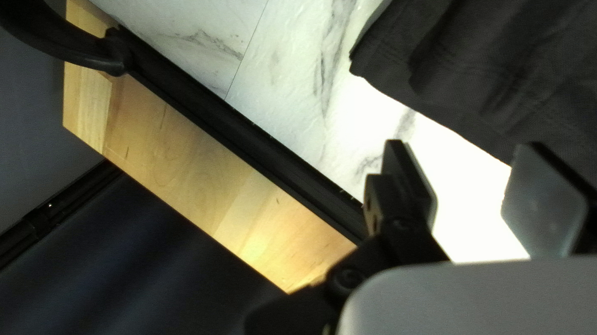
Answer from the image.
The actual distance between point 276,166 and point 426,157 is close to 9.7 cm.
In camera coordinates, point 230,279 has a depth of 63.3 cm.
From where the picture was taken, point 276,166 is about 28.3 cm away.
